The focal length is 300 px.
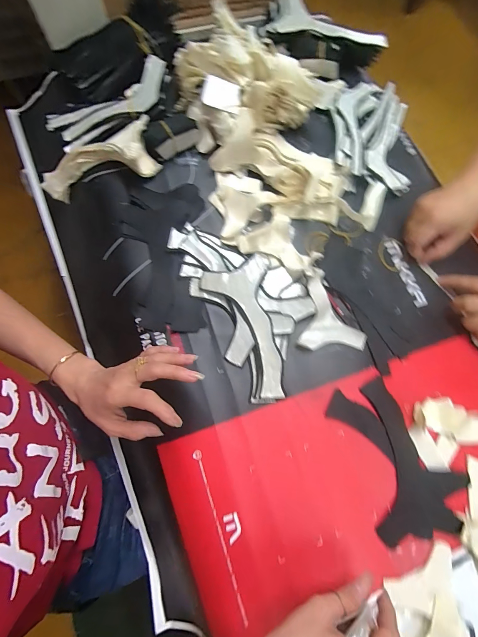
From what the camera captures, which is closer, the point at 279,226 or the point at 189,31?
the point at 279,226

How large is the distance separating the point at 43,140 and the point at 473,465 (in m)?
0.839

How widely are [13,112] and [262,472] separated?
698 millimetres

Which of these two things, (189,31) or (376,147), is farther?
(189,31)

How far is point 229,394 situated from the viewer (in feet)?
1.237

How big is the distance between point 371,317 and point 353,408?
12.5 cm

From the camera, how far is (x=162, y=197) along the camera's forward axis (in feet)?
1.440

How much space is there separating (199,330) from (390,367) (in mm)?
257

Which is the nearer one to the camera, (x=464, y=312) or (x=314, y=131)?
(x=464, y=312)

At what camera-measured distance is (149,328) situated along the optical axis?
0.392 metres

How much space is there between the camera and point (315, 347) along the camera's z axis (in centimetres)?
38.9

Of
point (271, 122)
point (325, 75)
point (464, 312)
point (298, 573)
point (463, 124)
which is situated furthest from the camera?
point (463, 124)

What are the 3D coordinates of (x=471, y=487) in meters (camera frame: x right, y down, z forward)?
(0.278, 0.202, 0.358)

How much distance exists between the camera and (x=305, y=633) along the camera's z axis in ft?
0.819

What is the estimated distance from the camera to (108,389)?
30.6 cm

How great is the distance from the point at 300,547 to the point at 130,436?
8.96 inches

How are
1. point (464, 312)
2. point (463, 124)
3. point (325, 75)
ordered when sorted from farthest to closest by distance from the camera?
point (463, 124), point (325, 75), point (464, 312)

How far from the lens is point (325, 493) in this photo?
35.4 centimetres

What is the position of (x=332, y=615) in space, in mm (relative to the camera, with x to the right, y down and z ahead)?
(82, 260, 262)

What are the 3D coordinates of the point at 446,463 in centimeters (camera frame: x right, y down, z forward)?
(25.2, 17.6, 36.5)

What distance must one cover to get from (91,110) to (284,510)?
599 mm

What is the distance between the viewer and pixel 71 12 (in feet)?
1.418

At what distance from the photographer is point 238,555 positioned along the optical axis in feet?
1.085
